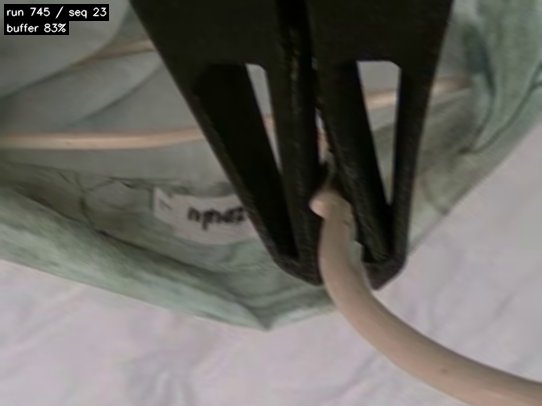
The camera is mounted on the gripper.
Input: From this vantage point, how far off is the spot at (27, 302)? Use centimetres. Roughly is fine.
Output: 53 centimeters
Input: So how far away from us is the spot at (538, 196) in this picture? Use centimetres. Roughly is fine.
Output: 51 centimeters
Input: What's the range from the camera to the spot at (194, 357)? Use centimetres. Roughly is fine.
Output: 55 centimeters
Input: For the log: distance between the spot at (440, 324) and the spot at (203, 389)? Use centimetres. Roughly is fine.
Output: 21 centimeters
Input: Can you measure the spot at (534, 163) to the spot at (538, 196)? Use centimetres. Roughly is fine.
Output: 3 centimeters
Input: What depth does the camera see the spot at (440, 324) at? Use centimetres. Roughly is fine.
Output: 55 centimeters
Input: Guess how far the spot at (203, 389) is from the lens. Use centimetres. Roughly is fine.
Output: 56 centimeters
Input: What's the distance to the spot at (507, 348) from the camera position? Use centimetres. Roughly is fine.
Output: 56 centimeters
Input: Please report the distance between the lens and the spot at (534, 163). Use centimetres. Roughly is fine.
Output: 50 centimeters
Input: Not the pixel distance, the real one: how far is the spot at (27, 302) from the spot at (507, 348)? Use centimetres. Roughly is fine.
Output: 40 centimeters
